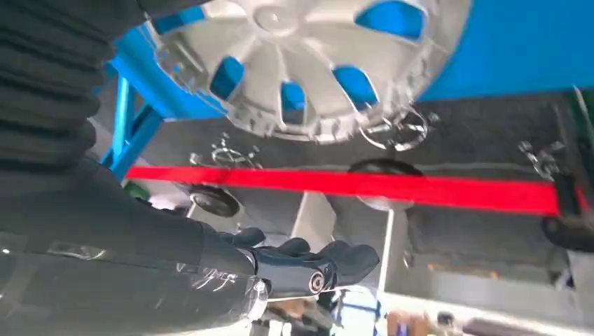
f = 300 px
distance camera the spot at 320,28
Around 347 millimetres.
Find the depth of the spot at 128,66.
Around 494 millimetres.
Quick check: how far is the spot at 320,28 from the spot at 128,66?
Around 337 millimetres.
